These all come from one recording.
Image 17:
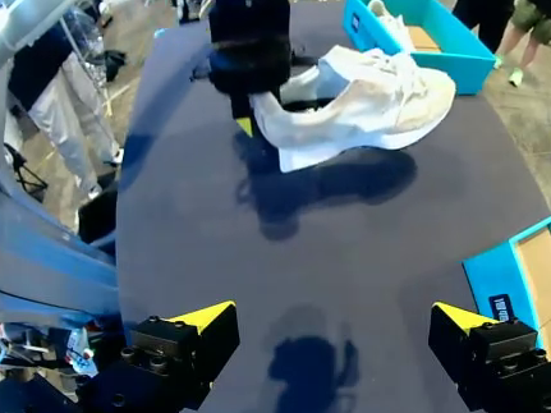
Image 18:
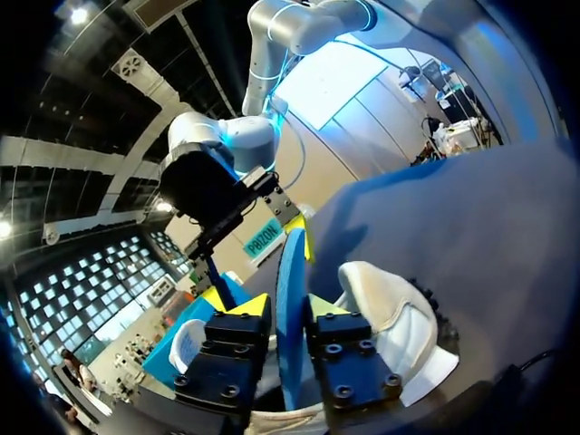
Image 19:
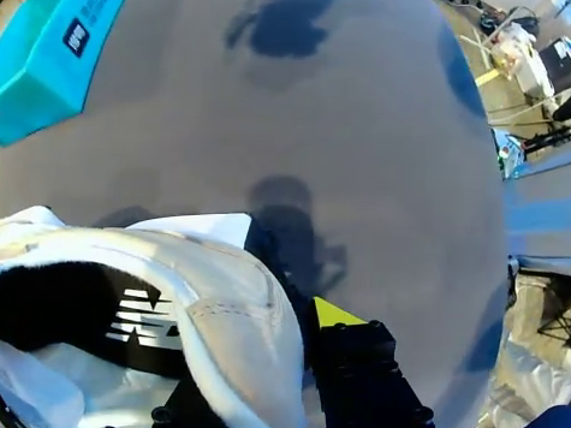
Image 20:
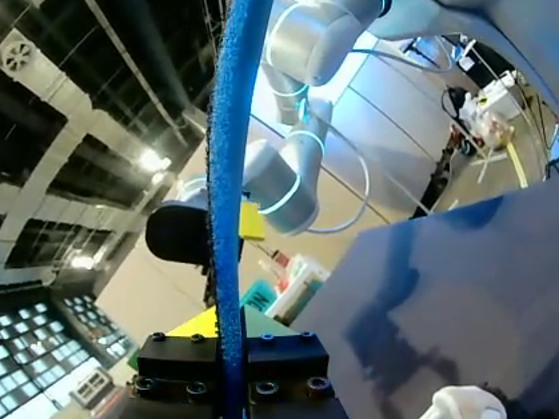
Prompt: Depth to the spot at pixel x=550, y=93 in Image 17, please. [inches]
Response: about 60.9 inches

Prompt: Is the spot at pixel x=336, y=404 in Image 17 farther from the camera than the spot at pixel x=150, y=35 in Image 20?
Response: no

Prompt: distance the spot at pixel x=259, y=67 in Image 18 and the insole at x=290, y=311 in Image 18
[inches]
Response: about 22.0 inches

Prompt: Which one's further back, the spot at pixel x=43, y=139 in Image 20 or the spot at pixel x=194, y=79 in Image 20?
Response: the spot at pixel x=194, y=79 in Image 20

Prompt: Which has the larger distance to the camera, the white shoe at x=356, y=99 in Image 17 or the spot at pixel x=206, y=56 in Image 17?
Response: the spot at pixel x=206, y=56 in Image 17

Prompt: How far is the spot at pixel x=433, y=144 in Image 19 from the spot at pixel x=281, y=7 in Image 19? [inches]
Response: about 12.0 inches

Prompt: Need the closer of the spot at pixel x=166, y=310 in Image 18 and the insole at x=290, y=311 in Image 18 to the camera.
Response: the insole at x=290, y=311 in Image 18

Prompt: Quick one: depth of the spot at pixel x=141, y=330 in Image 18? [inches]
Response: about 171.1 inches

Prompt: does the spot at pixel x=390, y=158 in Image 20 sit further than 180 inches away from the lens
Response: no

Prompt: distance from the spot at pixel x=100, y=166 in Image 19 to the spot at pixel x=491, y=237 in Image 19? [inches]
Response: about 22.0 inches

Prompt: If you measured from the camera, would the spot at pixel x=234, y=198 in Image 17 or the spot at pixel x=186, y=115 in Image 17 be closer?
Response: the spot at pixel x=234, y=198 in Image 17

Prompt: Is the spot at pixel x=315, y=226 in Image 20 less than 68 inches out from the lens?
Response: no

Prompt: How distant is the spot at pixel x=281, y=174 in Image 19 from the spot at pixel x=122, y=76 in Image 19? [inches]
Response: about 11.5 inches

